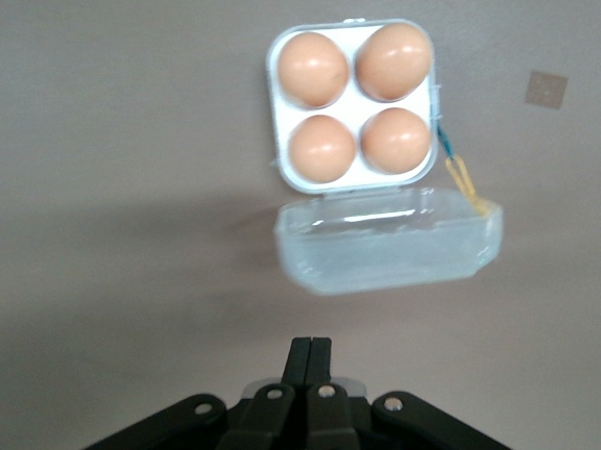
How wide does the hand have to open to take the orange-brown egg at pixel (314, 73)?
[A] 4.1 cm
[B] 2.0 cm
[A] 4.1 cm
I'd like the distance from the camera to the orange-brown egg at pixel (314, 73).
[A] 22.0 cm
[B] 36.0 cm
[A] 22.0 cm
